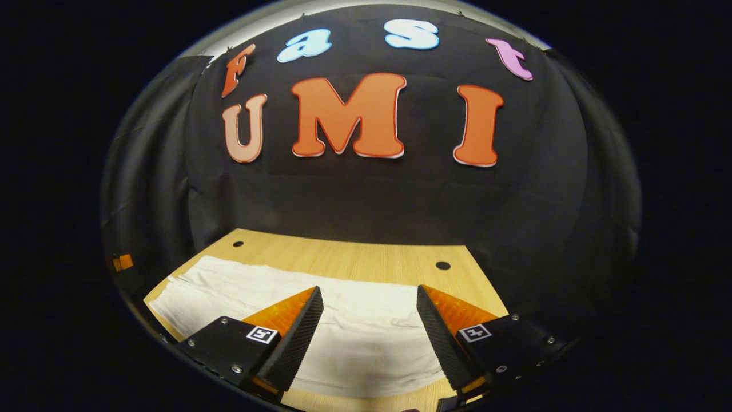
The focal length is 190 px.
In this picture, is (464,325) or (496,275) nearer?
(464,325)

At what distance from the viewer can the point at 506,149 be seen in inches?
12.92

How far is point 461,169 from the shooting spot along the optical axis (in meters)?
0.38

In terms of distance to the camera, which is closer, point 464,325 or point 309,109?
point 464,325

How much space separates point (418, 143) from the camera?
0.38 meters

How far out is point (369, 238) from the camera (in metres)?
0.55

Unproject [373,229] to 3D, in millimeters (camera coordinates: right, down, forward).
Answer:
(32, 18, 522)

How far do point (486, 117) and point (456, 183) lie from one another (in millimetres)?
210

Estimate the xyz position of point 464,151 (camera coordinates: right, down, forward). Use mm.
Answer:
(237, -189, 361)

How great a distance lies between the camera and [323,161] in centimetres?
46.2

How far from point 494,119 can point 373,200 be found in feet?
1.31

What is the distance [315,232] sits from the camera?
0.58m

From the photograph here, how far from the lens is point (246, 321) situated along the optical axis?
0.08 metres

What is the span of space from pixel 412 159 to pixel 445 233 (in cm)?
23.7

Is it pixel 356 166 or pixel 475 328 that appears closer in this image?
pixel 475 328

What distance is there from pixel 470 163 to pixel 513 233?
0.26 metres

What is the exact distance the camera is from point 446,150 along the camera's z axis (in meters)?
0.37
